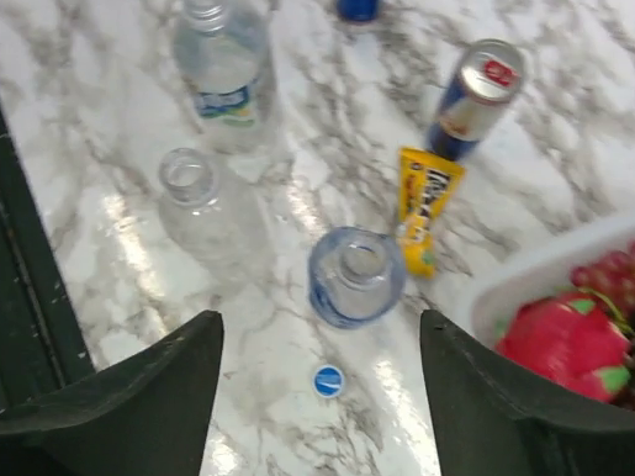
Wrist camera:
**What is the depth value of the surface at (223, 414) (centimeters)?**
43.3

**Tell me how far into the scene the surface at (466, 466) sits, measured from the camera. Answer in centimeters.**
9.3

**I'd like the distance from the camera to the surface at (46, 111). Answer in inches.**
19.8

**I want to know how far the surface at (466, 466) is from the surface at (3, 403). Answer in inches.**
18.8

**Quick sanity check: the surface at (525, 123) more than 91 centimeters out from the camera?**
no

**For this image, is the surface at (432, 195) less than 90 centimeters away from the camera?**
yes

